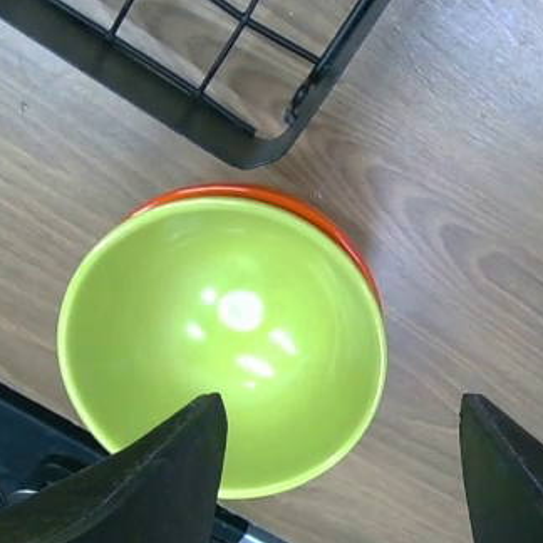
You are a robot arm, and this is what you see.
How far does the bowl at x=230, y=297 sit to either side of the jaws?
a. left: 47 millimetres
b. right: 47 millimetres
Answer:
a.
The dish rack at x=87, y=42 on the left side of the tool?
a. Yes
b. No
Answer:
a.
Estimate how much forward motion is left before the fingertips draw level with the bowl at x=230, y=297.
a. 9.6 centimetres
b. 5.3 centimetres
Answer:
a.
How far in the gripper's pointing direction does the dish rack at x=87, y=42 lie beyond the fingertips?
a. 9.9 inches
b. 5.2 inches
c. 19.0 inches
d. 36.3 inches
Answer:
b.
